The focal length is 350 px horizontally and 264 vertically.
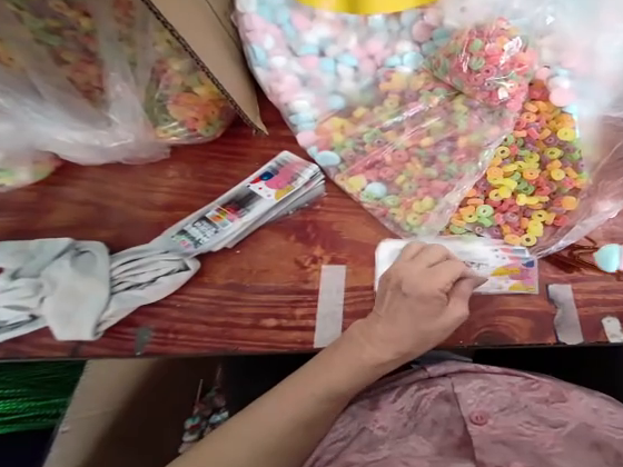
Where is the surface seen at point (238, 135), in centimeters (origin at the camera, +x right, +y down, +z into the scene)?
(-8.8, -17.0, 51.3)

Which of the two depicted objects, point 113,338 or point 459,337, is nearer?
point 459,337

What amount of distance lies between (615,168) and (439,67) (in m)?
0.230

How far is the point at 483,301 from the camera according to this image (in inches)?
12.29

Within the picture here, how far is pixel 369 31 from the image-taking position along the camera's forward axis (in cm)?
42.1

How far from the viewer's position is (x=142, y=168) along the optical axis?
0.519 meters

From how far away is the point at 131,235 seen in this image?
47.5 cm

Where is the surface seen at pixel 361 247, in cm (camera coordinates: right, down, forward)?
(5.3, 2.1, 38.1)

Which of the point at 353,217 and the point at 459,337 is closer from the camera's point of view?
the point at 459,337

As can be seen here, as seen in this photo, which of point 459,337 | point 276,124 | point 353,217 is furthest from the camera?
point 276,124

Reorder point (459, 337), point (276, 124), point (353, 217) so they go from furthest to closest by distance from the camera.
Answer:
point (276, 124) → point (353, 217) → point (459, 337)

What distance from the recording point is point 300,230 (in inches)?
16.23

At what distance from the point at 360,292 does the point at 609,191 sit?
27.8 cm

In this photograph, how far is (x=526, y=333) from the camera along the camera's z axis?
28.8 cm

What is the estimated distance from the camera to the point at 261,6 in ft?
1.441

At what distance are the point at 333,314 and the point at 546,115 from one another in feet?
1.177

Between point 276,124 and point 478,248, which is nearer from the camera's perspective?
point 478,248

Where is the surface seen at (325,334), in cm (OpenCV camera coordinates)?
(1.6, 12.7, 35.2)

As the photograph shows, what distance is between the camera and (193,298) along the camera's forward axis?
414 millimetres

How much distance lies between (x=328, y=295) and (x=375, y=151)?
0.697 feet

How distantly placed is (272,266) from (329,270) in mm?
61

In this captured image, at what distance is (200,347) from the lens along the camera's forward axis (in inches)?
15.26

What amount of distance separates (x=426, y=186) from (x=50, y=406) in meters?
1.011
